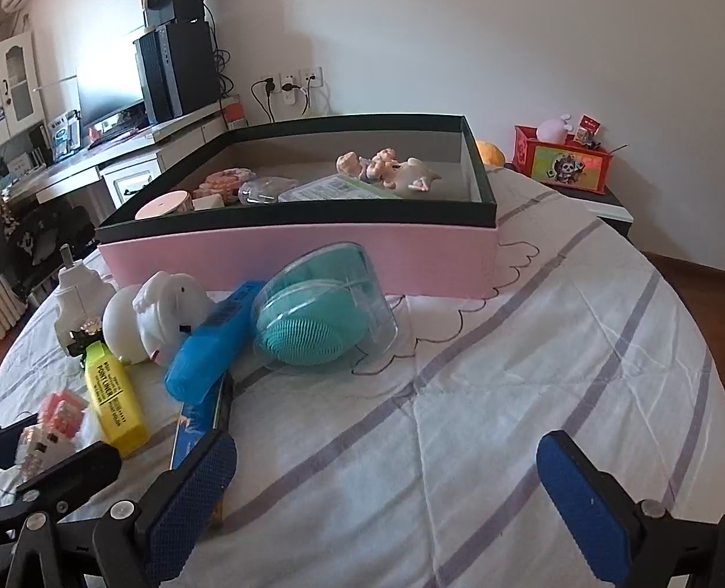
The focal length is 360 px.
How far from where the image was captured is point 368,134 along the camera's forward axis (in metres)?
0.37

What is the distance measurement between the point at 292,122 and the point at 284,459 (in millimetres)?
362

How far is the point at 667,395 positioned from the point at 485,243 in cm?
12.7

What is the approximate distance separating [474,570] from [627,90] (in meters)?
1.57

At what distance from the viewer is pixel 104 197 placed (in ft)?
5.84

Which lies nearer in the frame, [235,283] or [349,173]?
[235,283]

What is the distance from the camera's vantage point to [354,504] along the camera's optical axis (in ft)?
0.38

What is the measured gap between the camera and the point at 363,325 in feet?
0.52

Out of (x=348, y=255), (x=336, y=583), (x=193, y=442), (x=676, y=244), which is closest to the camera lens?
(x=336, y=583)

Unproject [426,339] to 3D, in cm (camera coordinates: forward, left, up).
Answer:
(17.8, -3.2, -2.3)

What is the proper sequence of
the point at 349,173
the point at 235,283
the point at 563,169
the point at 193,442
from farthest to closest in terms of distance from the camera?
the point at 563,169 > the point at 349,173 > the point at 235,283 > the point at 193,442

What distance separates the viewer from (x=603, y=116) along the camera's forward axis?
1.04 meters

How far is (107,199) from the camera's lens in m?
1.79

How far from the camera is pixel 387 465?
0.420ft

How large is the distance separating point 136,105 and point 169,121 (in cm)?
50.3

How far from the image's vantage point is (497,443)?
0.420 feet

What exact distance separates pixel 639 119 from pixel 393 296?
4.949 feet

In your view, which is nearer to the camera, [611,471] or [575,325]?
[611,471]

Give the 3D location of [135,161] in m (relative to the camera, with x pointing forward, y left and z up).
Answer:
(0.937, 0.728, 0.444)

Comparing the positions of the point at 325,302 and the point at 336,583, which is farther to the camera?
the point at 325,302

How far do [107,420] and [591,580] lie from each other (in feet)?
0.72

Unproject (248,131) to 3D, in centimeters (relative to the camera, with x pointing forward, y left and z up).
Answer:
(38.7, 13.7, 19.7)

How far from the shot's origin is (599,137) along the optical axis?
1.10m
